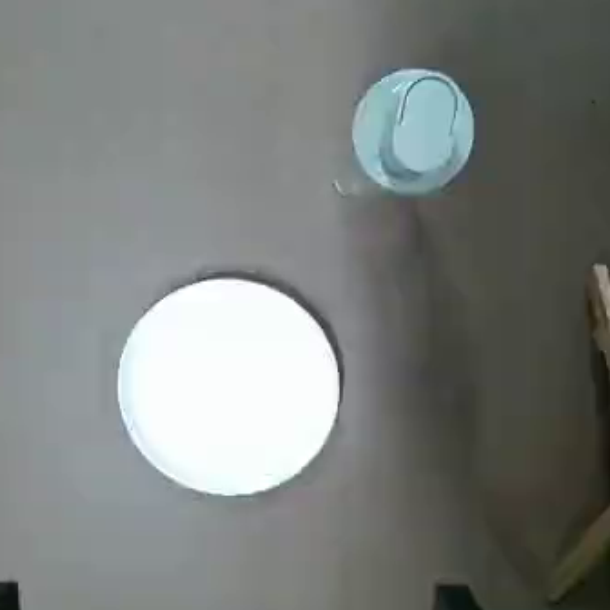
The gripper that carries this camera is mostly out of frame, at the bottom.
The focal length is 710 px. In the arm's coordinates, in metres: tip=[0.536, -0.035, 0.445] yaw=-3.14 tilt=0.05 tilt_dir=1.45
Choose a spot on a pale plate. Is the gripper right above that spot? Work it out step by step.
Pale plate: pixel (233, 383)
Spot straight below the gripper: (270, 333)
Error right in the picture ≈ -0.032 m
Error up in the picture ≈ -0.043 m
Picture right, in the arm's axes = (cos(yaw), sin(yaw)) = (cos(-3.14), sin(-3.14)) = (-1.000, -0.002)
Picture up, in the arm's axes = (-sin(yaw), cos(yaw)) = (0.002, -1.000)
Move = error right × picture right + error up × picture up = -0.032 × (-1.000, -0.002) + (-0.043) × (0.002, -1.000) = (0.032, 0.043) m
Goal = tip + move = (0.536, -0.035) + (0.032, 0.043) = (0.568, 0.008) m
Length of the move = √(0.032² + 0.043²) = 0.054 m
Lined up (within 0.02 m)? 0.054 ≥ 0.02, so no
